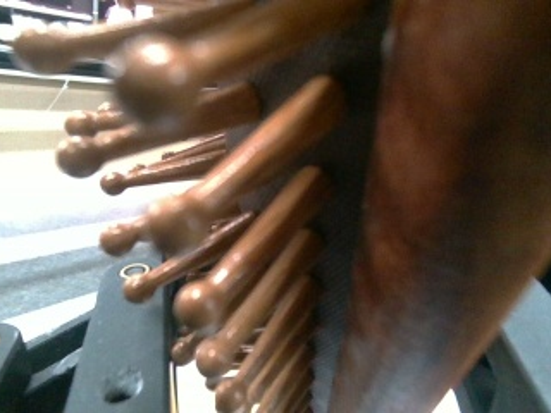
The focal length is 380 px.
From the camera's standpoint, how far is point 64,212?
147.0 centimetres

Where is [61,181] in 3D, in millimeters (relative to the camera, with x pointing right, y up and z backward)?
(-822, 96, -1383)

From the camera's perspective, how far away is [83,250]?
149.6 centimetres

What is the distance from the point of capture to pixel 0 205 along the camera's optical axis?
1266 millimetres

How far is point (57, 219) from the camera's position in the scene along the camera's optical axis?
1.46 meters

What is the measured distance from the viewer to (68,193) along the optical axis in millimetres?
1436

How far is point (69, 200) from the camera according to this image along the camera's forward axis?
1463mm

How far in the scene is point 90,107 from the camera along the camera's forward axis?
1313 millimetres

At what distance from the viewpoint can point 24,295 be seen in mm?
1223

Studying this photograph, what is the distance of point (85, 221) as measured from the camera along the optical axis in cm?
156.2
